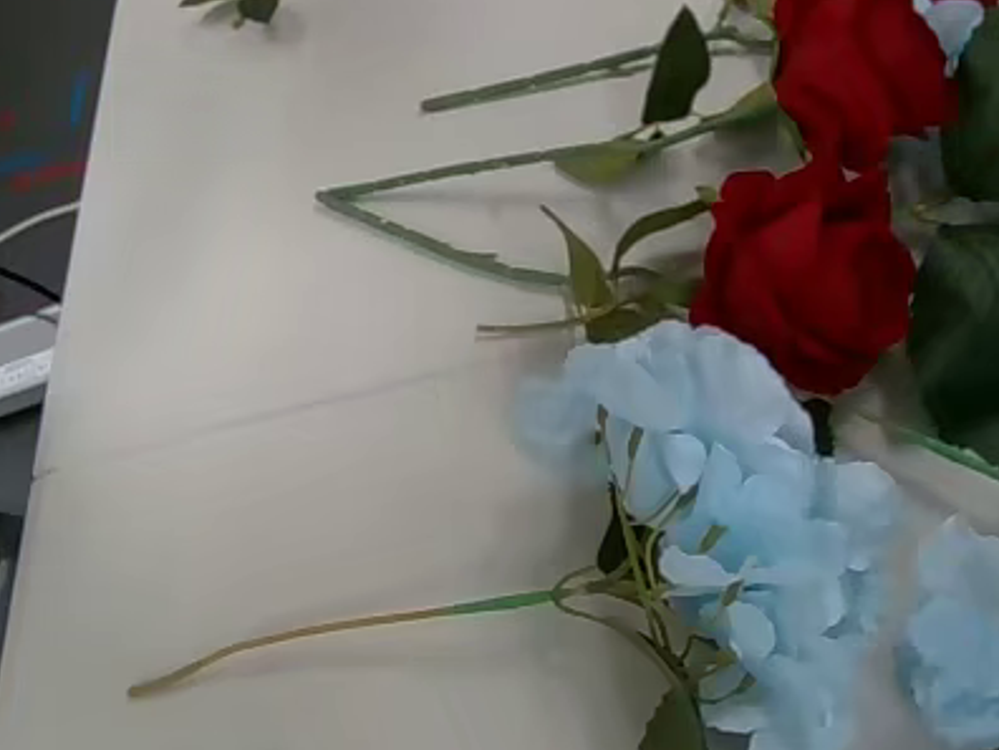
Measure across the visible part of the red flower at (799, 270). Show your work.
True size ≈ 8.0 cm
Endpoints: (707, 250), (909, 295)
Apparent size = √((909 − 707)² + (295 − 250)²) = 207 px
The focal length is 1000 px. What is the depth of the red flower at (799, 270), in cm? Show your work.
Depth = focal length × true size / apparent size = 1000 × 8.0 / 207 = 38.6 cm
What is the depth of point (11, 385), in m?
1.500
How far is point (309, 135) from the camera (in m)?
0.566
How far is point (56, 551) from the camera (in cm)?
47.1
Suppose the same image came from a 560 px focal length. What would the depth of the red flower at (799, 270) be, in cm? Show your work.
Depth = focal length × true size / apparent size = 560 × 8.0 / 207 = 21.6 cm
